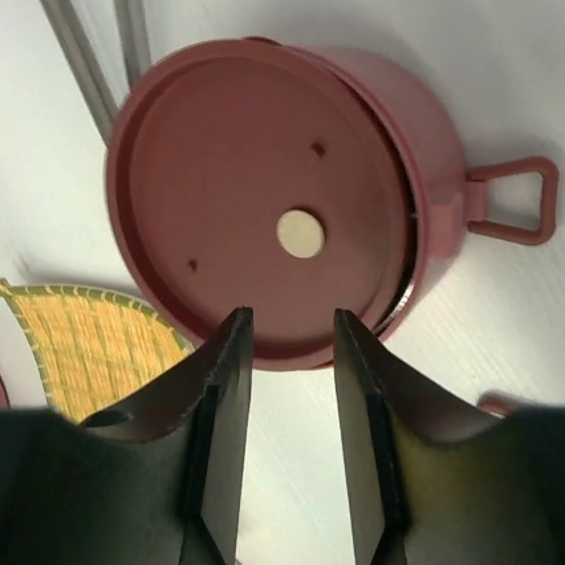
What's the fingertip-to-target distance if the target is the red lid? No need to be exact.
The red lid is 9 cm away.
